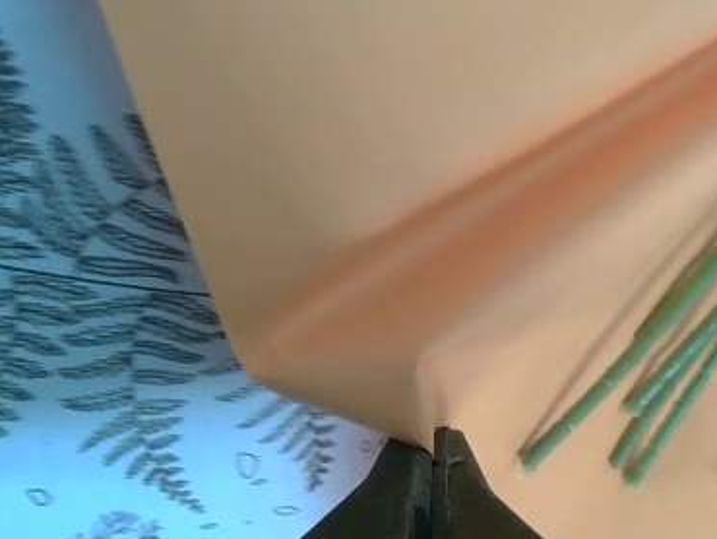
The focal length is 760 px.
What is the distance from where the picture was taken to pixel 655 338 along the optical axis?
214 millimetres

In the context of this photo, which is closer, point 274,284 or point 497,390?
point 274,284

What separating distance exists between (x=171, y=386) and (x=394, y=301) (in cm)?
4.3

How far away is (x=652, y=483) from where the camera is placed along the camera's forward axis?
10.42 inches

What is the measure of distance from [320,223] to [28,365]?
0.050m

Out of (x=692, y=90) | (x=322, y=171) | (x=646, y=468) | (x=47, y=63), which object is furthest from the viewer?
(x=646, y=468)

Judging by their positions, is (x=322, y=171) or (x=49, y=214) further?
(x=322, y=171)

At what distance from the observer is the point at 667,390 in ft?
0.784

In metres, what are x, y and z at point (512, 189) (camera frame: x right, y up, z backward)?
(0.032, 0.016, -0.156)

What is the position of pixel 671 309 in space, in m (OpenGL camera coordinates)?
(0.090, -0.011, -0.212)

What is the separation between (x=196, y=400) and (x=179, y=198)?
41mm

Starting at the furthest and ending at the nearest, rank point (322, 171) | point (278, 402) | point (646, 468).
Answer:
1. point (646, 468)
2. point (278, 402)
3. point (322, 171)

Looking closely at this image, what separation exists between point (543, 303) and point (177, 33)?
0.331ft

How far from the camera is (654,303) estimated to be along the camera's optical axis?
0.685 ft

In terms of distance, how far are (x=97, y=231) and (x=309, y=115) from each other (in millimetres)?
35

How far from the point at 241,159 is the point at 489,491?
0.061 m

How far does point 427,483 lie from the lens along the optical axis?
0.106m

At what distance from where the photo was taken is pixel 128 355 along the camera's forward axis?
0.407 feet

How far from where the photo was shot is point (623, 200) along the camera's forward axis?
0.549ft

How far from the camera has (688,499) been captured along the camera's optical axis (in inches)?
11.15

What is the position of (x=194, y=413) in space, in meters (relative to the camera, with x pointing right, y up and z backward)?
(-0.029, -0.026, -0.139)

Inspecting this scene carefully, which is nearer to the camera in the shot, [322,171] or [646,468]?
[322,171]

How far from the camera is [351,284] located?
143mm
